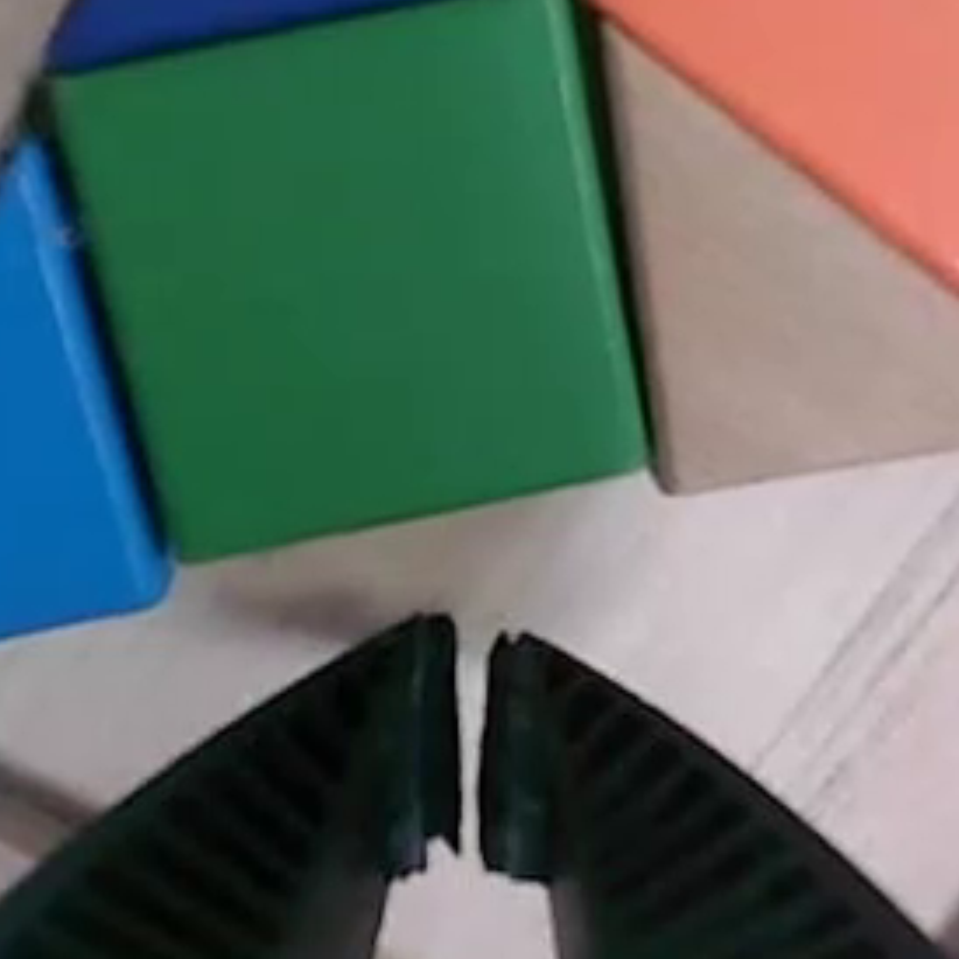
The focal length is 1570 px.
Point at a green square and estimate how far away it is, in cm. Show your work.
Position in the image: (358, 250)
Opposite edges: (107, 323), (612, 222)
Size in pixels = sqrt((612 - 107)^2 + (323 - 222)^2) = 515 px
True size: about 3.7 cm
Distance from the camera = focal length * true size / size in pixels = 1570 * 3.7 / 515 = 11.3 cm
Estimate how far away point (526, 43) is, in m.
0.110
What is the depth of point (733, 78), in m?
0.112
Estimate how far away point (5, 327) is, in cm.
11.5
